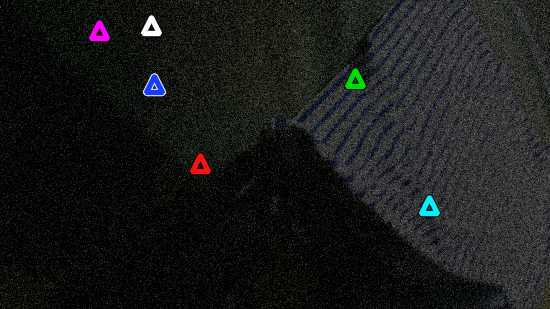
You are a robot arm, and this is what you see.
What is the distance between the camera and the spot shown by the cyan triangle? 31.2 cm
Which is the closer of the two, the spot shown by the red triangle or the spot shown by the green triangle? the spot shown by the red triangle
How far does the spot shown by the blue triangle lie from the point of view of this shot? 18.5 cm
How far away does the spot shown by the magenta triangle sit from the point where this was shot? 17.2 cm
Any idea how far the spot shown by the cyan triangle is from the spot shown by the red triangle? 29.9 cm
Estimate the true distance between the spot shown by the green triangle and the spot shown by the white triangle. 21.2 cm
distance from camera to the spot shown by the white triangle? 18.8 cm
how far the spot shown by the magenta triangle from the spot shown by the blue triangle 5.2 cm
